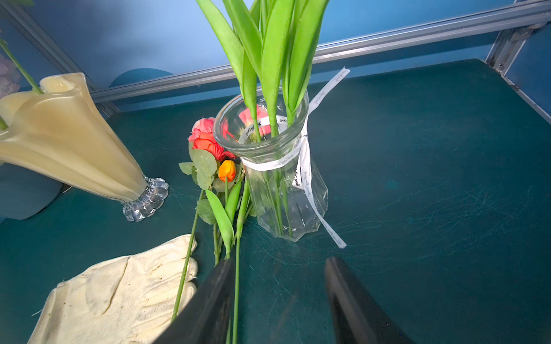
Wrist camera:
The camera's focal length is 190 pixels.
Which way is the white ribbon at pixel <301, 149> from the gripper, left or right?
right
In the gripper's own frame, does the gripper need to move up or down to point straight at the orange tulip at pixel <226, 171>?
down
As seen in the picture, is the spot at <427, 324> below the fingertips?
yes
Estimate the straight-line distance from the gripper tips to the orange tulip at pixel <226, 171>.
296 mm
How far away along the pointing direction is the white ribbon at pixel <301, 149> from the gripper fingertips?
123 mm
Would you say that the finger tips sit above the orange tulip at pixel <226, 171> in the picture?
no
